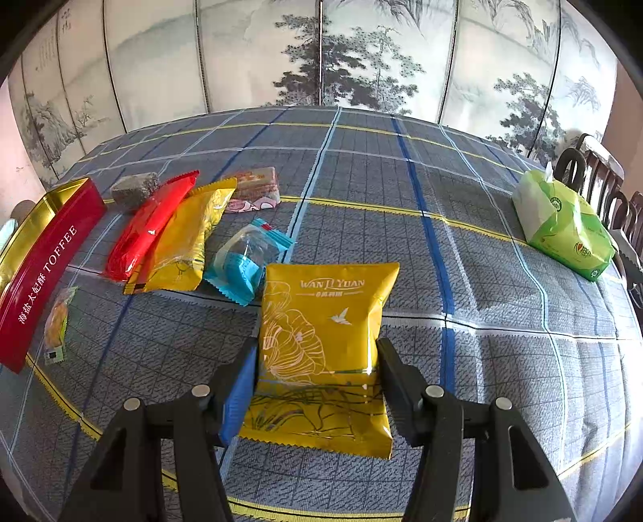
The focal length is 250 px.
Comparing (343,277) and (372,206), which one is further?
(372,206)

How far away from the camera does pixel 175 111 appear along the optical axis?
2.607 feet

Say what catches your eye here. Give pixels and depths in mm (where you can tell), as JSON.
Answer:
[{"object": "green tissue pack", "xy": [563, 229]}, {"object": "grey-brown block", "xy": [135, 189], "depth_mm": 177}, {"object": "small clear pack", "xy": [56, 321]}, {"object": "blue-and-clear sweet", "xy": [241, 261]}, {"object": "pink wrapped bar", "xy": [255, 189], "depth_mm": 183}, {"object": "yellow Wan Li Yuan packet", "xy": [326, 321], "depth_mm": 106}]

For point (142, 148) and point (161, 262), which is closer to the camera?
point (161, 262)

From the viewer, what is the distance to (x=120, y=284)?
147 mm

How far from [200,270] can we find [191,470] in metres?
0.12

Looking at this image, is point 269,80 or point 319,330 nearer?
point 319,330

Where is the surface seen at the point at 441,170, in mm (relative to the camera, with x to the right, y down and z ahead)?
(154, -132, 257)

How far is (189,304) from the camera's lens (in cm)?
14.0

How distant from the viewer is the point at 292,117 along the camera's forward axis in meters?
0.37

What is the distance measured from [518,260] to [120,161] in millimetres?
606

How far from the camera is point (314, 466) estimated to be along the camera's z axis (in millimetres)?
87

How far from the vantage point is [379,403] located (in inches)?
3.56

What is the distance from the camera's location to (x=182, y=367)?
0.12 metres

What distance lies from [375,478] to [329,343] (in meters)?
0.07

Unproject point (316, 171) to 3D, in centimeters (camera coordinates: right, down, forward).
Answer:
(0.0, -10.8, 23.6)

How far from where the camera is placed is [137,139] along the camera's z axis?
39.3cm

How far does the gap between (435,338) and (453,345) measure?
0.040 ft
